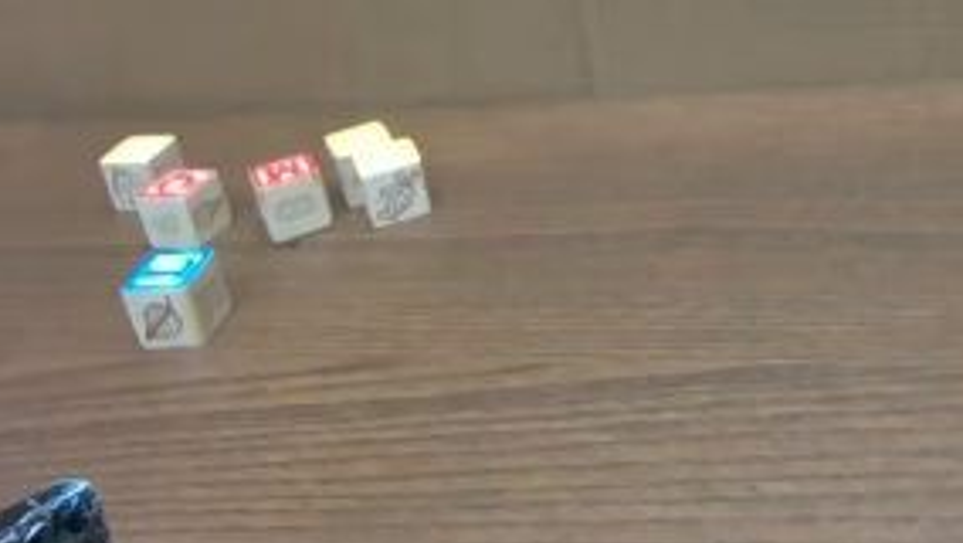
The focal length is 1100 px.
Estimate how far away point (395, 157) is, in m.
0.538
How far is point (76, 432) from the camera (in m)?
0.422
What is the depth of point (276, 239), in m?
0.536
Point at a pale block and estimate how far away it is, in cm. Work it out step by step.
Location: (184, 208)
Opposite edges: (137, 207), (228, 207)
Size in pixels = 228 - 137 = 91 px
Actual size ≈ 4.2 cm
Depth = focal length × actual size / size in pixels = 1100 × 4.2 / 91 = 50.8 cm
